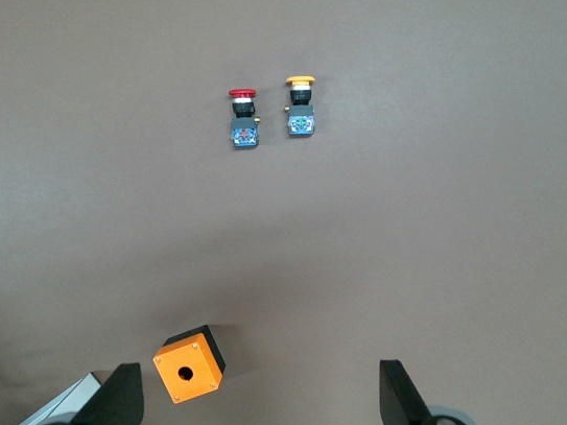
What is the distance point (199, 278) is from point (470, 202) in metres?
0.415

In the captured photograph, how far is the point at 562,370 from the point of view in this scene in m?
0.605

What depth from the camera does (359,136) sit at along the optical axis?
57.4 cm

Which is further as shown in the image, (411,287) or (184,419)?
(184,419)

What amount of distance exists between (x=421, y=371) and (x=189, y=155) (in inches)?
19.00

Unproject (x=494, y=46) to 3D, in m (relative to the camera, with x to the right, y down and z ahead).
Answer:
(0.287, -0.226, 0.547)

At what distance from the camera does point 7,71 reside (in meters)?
0.587

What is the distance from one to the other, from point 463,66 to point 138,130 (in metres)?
0.465

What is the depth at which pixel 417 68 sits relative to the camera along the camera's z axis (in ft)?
1.827

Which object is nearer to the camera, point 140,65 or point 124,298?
point 140,65

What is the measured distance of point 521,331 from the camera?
0.601 m

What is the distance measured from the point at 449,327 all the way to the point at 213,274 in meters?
0.368

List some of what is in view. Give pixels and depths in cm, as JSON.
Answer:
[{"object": "orange box", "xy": [189, 364], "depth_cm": 56.9}]

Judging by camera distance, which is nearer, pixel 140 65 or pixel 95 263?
pixel 140 65

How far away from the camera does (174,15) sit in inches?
22.20

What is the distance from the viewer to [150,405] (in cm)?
65.0

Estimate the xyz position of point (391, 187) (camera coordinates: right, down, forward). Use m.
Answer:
(0.155, -0.036, 0.582)

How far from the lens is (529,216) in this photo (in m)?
0.577
